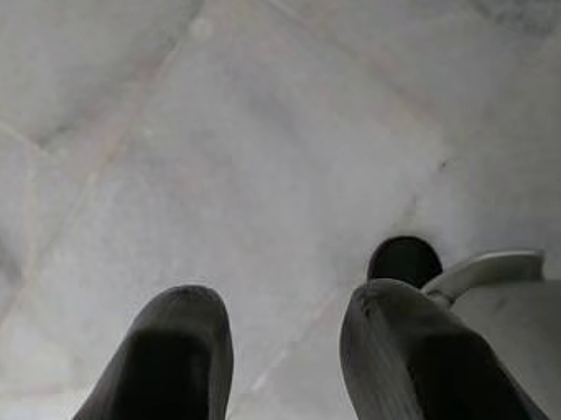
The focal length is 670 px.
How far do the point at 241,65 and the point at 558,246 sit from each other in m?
0.334

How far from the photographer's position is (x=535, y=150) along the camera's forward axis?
625 millimetres

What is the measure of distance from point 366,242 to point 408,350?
0.561 metres

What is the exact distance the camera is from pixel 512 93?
2.069 feet

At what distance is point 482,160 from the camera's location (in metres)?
0.628

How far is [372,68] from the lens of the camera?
2.104ft

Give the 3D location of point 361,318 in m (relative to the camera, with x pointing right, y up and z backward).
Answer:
(0.011, -0.015, -0.095)

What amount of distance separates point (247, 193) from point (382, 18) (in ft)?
0.665

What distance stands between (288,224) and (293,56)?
0.516 ft

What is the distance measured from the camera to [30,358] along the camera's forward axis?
26.20 inches

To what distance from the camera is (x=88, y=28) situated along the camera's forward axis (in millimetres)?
666

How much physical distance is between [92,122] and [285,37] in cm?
20.4

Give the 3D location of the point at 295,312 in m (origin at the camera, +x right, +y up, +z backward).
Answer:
(0.014, -0.097, -0.639)

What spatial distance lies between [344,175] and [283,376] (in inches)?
7.82

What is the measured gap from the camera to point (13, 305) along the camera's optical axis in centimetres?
66.9

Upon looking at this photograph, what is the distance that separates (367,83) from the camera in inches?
25.23

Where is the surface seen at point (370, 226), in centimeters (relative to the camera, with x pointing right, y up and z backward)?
(8.3, -1.6, -63.4)

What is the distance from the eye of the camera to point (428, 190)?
63.0cm
